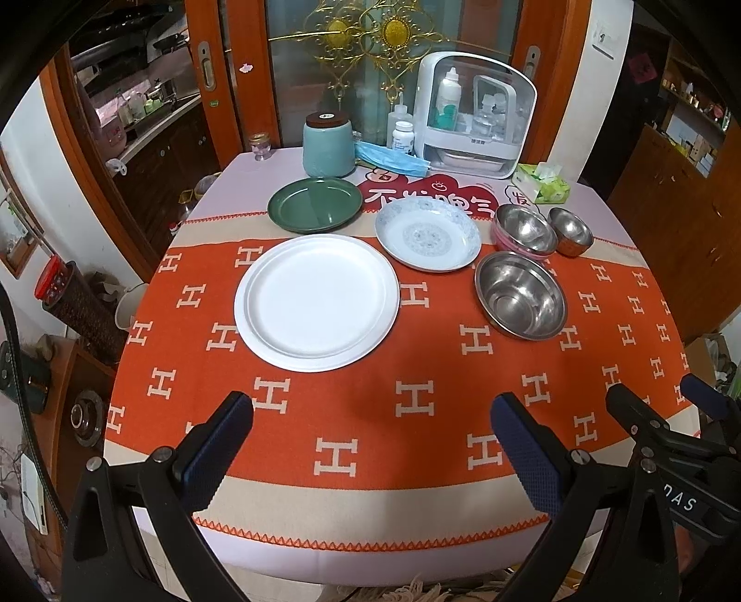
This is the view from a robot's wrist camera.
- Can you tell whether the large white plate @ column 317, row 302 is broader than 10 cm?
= Yes.
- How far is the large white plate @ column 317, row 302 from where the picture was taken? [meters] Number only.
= 0.392
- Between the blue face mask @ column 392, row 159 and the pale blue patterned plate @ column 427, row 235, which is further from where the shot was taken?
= blue face mask
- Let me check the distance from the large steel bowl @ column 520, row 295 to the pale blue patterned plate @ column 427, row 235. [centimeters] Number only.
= 18.5
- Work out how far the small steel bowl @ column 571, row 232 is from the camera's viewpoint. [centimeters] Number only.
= 46.3
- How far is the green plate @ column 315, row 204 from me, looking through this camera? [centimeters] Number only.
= 51.0
